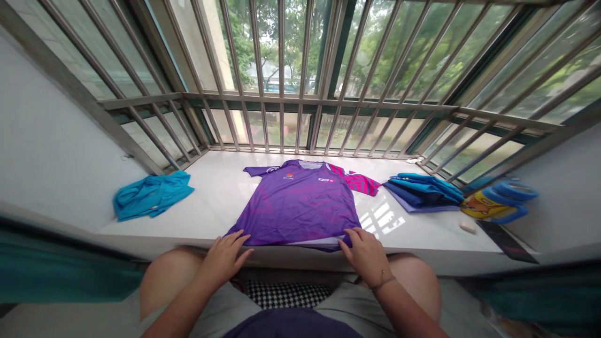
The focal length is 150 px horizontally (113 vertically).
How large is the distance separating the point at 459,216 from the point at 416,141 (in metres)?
0.625

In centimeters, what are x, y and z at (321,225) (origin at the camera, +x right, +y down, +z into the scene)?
(9.3, 29.9, 54.3)

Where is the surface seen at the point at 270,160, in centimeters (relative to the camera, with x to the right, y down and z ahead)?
(-18.0, -3.3, 103.1)

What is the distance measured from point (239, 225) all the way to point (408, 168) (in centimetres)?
103.7

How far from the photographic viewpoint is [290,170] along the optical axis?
83.7 centimetres

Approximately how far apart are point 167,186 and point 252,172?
37.1 cm

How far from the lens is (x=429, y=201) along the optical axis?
0.591 metres

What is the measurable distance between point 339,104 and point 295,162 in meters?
0.479

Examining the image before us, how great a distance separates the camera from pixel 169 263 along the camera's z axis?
432mm

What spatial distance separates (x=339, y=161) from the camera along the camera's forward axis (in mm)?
967

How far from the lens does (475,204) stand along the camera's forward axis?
1.966 ft

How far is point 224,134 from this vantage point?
7.504 feet

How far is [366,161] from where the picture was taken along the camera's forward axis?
973 mm

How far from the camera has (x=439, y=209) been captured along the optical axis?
634 mm

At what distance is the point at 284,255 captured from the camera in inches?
27.31

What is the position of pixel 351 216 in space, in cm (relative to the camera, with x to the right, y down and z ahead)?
(21.9, 26.9, 57.4)
